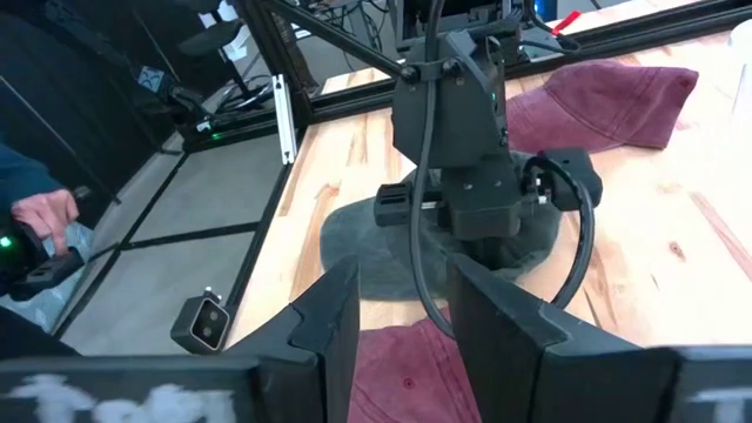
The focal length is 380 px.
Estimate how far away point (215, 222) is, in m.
2.044
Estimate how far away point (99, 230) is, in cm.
238.4
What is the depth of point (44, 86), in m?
2.308
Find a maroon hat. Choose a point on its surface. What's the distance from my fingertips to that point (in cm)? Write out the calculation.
Where the fingertips would meet: at (411, 274), depth ≈ 10.9 cm
Maroon hat: at (606, 105), depth ≈ 42.8 cm
Ahead = object depth - fingertip depth = 42.8 - 10.9 = 31.9 cm
Right of the fingertips ≈ 25.2 cm
Down from the fingertips ≈ -13.5 cm
Straight-line distance = √(ahead² + right² + down²) = √(31.9² + 25.2² + (-13.5)²) = 42.8 cm
